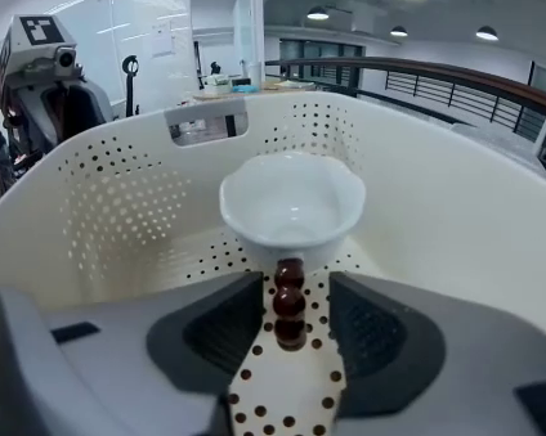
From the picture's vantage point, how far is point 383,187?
0.139m

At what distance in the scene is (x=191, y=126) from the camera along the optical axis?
8.789ft

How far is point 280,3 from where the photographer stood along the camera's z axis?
9.493 feet

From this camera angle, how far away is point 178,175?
0.569 ft

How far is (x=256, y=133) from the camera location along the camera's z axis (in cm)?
17.2

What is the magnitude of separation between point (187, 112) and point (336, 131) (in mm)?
143

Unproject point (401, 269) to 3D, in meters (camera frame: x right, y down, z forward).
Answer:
(0.105, 0.047, 0.144)

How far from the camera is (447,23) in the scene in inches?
79.28

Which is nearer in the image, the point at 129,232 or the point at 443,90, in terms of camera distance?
the point at 129,232

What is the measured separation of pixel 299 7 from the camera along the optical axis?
2981 millimetres

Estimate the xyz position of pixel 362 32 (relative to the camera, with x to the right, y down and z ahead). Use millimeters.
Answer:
(2355, -4896, 3348)

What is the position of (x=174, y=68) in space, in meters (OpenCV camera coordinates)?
(-1.480, -2.032, 2.103)

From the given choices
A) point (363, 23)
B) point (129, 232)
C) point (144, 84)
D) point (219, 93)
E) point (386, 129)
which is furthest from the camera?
point (363, 23)

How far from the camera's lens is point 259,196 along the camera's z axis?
0.488ft

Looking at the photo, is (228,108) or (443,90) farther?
(443,90)

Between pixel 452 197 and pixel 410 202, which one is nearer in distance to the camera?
pixel 452 197

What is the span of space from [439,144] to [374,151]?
5.5 cm

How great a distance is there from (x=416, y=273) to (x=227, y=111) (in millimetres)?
212

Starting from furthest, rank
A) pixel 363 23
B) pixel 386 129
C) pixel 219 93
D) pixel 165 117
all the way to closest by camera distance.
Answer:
pixel 363 23 > pixel 219 93 > pixel 165 117 > pixel 386 129

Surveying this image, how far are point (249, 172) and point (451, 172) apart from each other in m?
0.137

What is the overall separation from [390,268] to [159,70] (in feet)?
10.890

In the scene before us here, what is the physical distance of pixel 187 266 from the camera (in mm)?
189

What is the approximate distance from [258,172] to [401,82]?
7.496 meters
